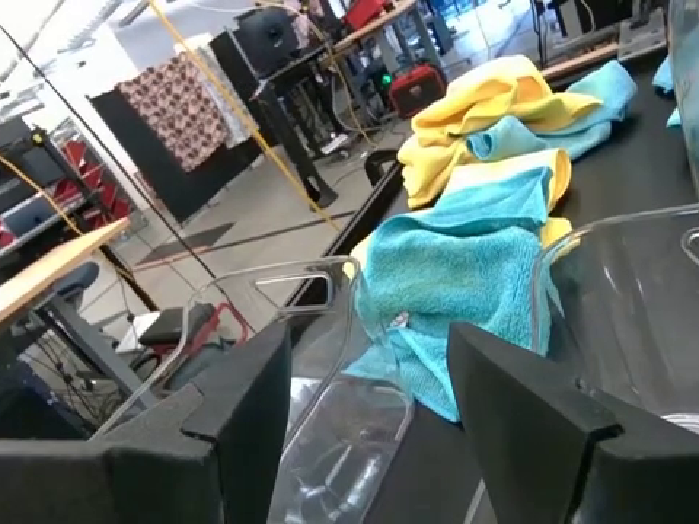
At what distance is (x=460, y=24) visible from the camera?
4626 mm

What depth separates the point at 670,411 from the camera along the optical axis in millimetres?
231

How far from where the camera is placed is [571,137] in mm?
501

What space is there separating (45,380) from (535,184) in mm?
2500

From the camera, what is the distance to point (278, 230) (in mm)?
3655

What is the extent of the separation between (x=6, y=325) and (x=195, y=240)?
10.825ft

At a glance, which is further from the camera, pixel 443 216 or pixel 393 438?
pixel 443 216

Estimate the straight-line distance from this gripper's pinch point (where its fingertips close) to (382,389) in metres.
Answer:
0.23

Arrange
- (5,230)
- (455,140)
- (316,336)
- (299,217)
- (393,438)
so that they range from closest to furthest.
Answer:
(393,438) < (316,336) < (455,140) < (5,230) < (299,217)

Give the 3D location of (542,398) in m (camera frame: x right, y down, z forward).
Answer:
(0.028, 0.020, 0.069)

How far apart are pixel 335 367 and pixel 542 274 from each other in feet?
0.59

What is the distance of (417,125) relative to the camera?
22.36 inches

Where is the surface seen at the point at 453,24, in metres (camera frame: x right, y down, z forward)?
(1.007, -2.313, 4.632)

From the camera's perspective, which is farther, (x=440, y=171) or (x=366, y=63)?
(x=366, y=63)

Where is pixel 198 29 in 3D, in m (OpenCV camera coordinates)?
(-1.596, -2.456, 4.920)

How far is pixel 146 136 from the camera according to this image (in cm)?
511.2

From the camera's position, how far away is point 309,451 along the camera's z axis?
1.018ft

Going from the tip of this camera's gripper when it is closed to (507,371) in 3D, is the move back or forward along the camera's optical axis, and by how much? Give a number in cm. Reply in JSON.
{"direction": "back", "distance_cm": 3.1}

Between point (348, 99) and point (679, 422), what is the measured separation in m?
4.67

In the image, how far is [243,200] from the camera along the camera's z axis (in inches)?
201.50

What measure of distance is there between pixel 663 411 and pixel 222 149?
5.99 m

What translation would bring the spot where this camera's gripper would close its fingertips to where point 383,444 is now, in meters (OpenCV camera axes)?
(0.016, 0.092, 0.180)

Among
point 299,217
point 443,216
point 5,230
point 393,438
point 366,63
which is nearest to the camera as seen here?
point 393,438

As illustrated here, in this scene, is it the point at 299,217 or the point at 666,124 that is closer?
the point at 666,124

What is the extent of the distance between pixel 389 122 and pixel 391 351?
4.62 meters

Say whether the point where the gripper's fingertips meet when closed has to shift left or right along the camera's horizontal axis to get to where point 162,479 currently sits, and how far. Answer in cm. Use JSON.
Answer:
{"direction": "left", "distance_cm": 2.2}

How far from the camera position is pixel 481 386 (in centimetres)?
8.8
